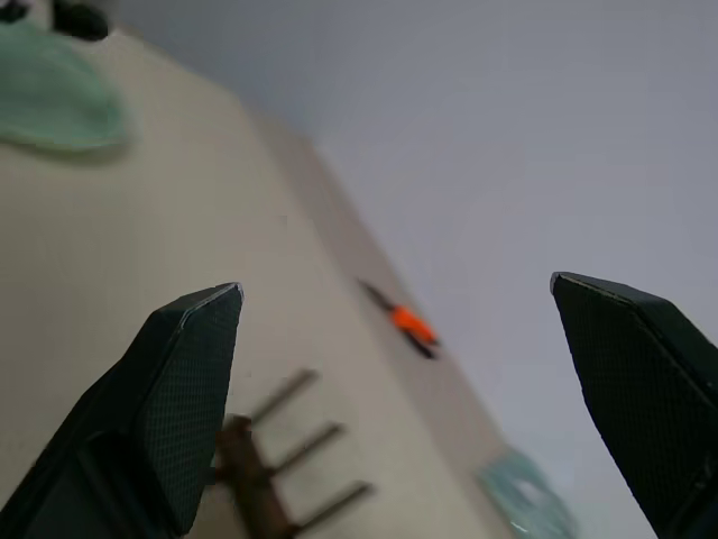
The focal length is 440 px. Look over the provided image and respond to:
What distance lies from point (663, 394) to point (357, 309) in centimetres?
53.2

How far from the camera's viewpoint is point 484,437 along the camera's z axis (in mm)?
603

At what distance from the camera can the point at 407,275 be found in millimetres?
770

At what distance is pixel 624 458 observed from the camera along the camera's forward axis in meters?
0.075

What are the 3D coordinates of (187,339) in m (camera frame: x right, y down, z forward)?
(-0.027, 0.012, 0.072)

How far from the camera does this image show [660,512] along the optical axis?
0.220 ft

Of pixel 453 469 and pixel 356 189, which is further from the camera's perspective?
pixel 356 189

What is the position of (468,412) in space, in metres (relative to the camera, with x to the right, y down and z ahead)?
(0.162, 0.203, 0.625)

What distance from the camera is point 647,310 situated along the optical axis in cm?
7.3

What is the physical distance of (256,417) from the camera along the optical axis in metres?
0.300

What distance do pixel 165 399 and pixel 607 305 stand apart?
77 millimetres

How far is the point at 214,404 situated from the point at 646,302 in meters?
0.080

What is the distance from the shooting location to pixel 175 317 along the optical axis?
0.074m

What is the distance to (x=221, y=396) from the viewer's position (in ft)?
0.291

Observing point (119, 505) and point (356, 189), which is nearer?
point (119, 505)

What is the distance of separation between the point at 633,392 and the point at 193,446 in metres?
0.074

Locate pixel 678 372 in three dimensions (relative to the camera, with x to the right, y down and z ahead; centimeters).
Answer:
(4.7, 1.5, 6.3)

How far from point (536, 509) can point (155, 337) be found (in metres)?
0.588

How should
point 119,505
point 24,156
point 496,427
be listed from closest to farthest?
1. point 119,505
2. point 24,156
3. point 496,427

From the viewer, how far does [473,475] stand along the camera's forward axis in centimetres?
51.7

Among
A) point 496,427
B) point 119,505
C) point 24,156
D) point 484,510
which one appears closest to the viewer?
point 119,505

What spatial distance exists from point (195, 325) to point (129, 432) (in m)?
0.022

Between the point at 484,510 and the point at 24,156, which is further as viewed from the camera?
the point at 484,510
